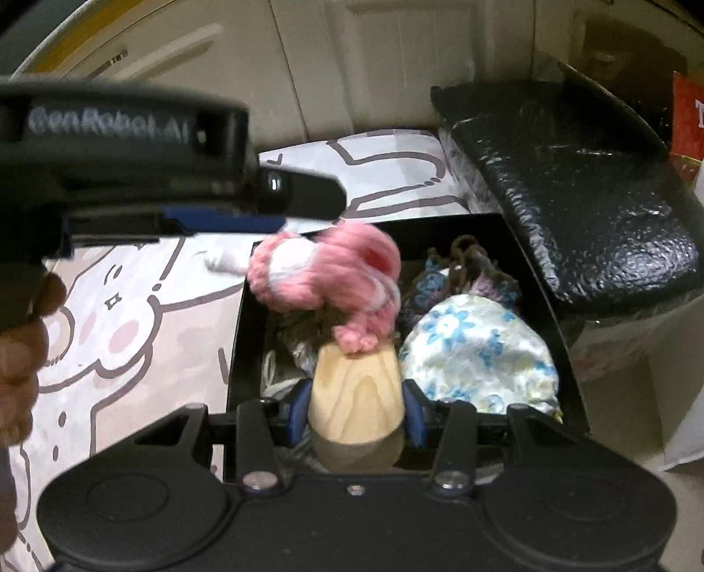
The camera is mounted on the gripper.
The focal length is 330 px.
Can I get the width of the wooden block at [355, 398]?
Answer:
1.4 inches
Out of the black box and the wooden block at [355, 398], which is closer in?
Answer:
The wooden block
